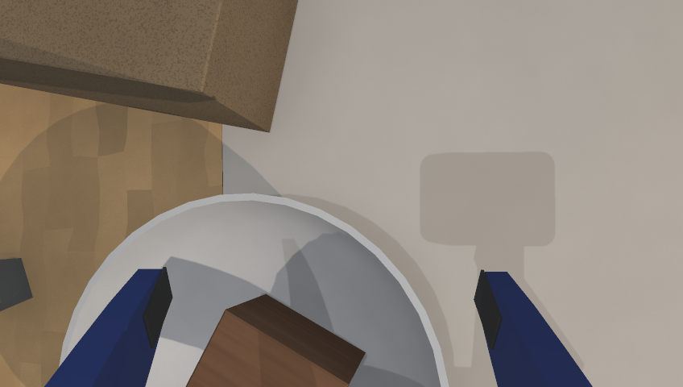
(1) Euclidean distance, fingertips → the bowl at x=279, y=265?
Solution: 138 millimeters
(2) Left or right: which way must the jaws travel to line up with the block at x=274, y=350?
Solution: left
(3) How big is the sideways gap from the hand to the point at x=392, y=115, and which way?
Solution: right: 34 millimeters
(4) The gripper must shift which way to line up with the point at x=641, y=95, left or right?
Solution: right
